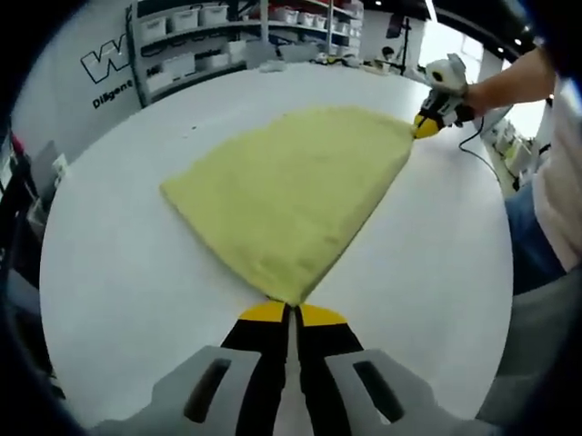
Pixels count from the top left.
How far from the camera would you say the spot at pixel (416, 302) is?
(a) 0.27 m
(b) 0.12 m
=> (b) 0.12 m
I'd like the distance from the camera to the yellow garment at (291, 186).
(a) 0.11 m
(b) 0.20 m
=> (b) 0.20 m
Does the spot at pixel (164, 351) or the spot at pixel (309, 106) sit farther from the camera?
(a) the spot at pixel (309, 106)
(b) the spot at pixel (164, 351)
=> (a) the spot at pixel (309, 106)
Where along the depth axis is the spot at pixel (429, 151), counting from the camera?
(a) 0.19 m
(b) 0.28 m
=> (b) 0.28 m
